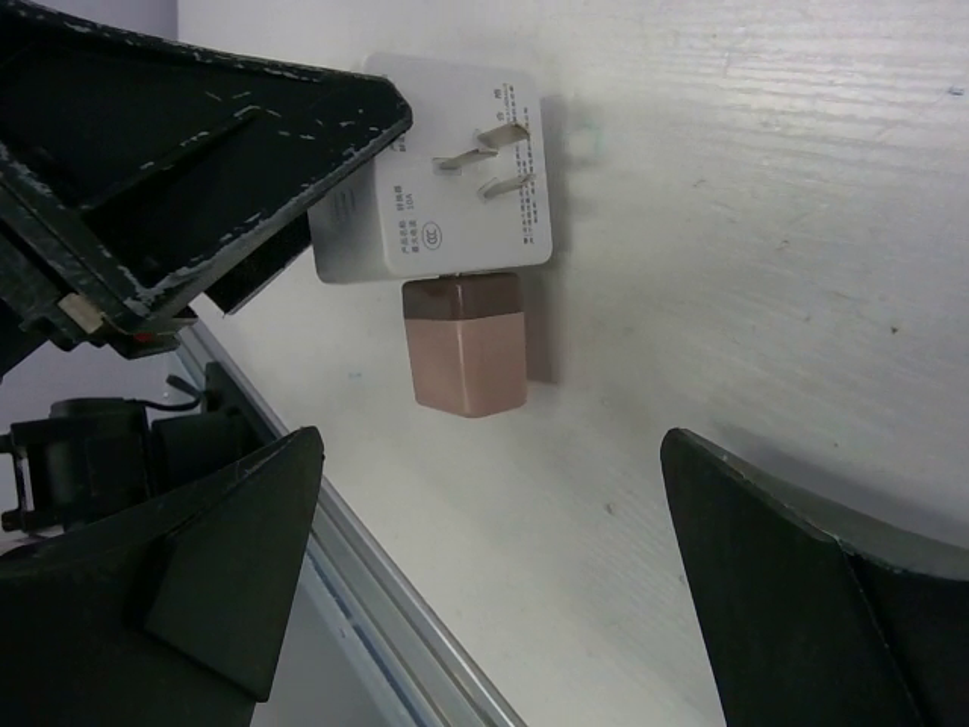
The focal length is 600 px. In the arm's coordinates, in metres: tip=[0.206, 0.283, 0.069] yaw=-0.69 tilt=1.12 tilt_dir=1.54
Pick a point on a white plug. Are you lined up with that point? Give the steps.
White plug: at (448, 203)
Going straight down, the gripper lands at: (640, 420)
Offset right in the image ≈ -0.023 m
Offset up in the image ≈ 0.064 m
Image right, in the arm's axes = (cos(yaw), sin(yaw)) = (cos(-0.69), sin(-0.69)) = (0.771, -0.637)
Image up, in the arm's axes = (-sin(yaw), cos(yaw)) = (0.637, 0.771)
Move = offset right × image right + offset up × image up = -0.023 × (0.771, -0.637) + 0.064 × (0.637, 0.771) = (0.023, 0.064) m
Goal = tip + move = (0.206, 0.283) + (0.023, 0.064) = (0.229, 0.347) m
Distance to move = √(0.023² + 0.064²) = 0.068 m
Lined up (within 0.02 m)? 0.068 ≥ 0.02, so no
